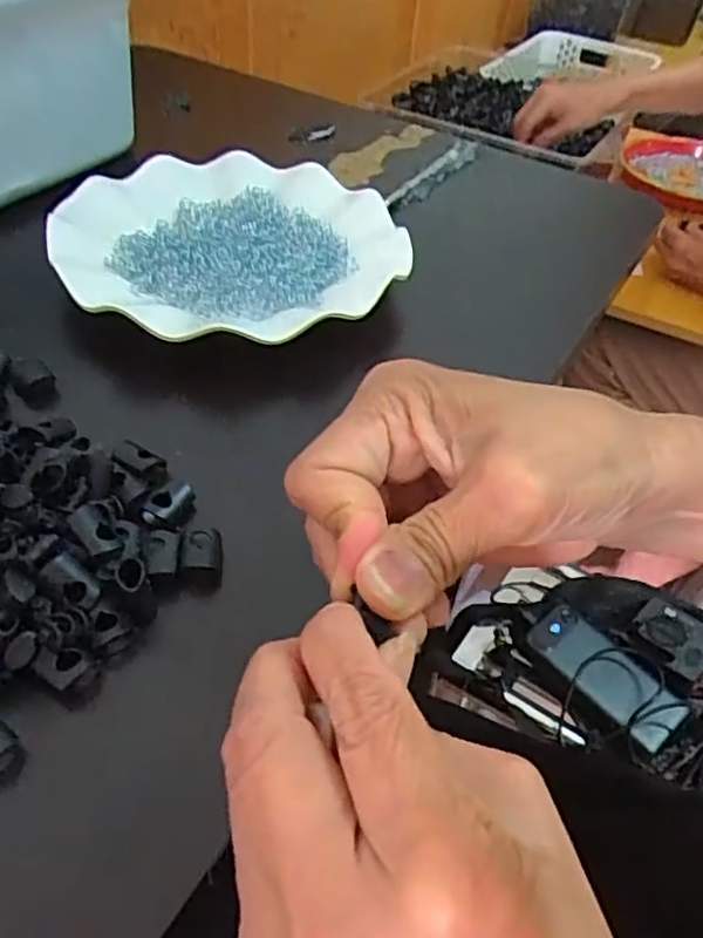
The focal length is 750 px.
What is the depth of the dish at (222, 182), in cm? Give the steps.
Edge pixels: (46, 248), (412, 248)
Actual size ≈ 20.1 cm
Apparent size = 412 - 46 = 366 px
Depth = focal length * actual size / apparent size = 750 * 20.1 / 366 = 41.2 cm
